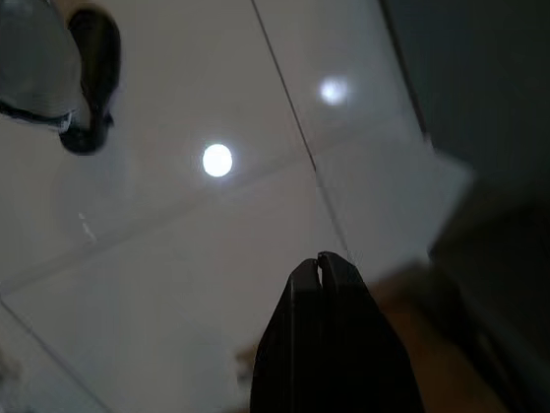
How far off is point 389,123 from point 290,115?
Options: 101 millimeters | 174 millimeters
174 millimeters

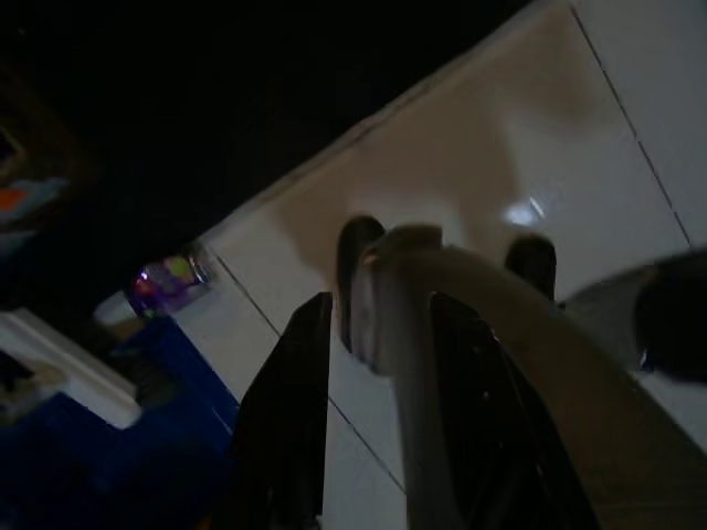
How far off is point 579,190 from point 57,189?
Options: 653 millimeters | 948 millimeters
653 millimeters

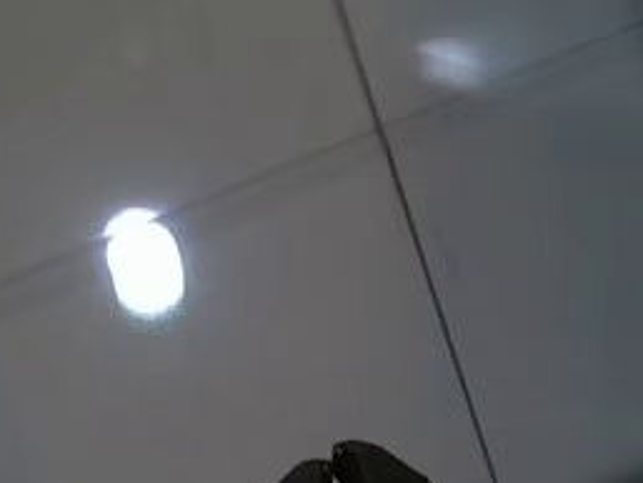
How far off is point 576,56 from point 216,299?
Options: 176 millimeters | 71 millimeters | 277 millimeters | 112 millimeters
277 millimeters

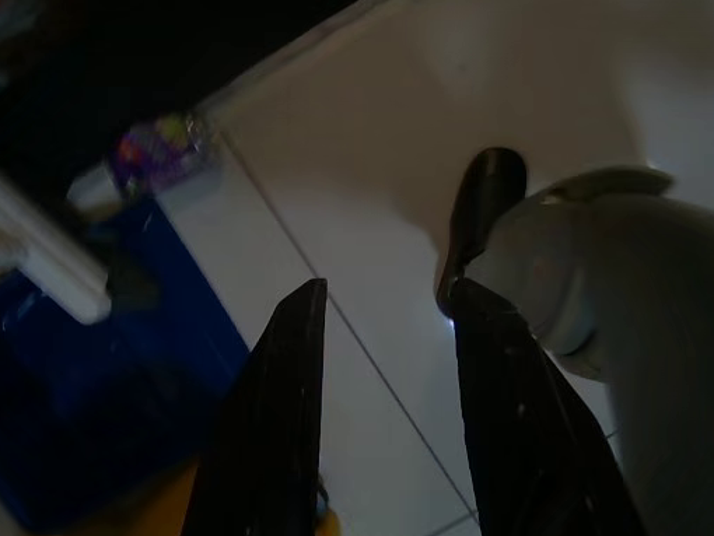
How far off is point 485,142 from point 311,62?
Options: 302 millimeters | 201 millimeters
201 millimeters

